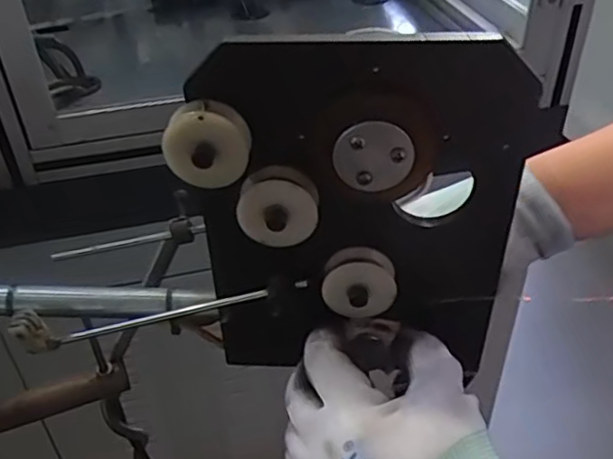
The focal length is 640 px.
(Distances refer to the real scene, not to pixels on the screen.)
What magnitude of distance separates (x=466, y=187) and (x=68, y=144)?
46.5cm

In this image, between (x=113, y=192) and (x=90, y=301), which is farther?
(x=113, y=192)

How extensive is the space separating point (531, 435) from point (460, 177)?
1.318m

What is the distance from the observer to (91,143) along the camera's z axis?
0.655m

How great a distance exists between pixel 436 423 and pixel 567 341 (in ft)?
4.177

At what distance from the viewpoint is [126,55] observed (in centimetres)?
112.9

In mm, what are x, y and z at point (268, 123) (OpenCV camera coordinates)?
(-18, -48, 293)

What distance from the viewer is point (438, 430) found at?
0.304 meters

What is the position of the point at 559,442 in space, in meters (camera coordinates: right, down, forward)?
(0.571, 0.481, 1.456)

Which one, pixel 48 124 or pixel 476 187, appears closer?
pixel 476 187

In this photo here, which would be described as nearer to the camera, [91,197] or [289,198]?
[289,198]

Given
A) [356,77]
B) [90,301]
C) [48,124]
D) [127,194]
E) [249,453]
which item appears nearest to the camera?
[356,77]

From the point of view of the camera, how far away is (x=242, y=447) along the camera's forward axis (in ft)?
3.344

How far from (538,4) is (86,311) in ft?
1.776

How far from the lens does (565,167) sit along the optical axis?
1.251 feet

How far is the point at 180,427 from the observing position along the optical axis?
96.4 centimetres

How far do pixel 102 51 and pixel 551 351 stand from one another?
1126 mm

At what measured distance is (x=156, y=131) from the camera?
2.181ft

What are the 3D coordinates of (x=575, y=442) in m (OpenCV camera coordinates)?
(0.610, 0.483, 1.462)

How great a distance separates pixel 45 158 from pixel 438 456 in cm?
51.6

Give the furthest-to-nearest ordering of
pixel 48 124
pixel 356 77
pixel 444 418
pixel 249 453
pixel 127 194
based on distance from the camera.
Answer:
pixel 249 453 → pixel 127 194 → pixel 48 124 → pixel 444 418 → pixel 356 77

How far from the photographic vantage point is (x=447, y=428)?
305 millimetres

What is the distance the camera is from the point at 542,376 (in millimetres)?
1457
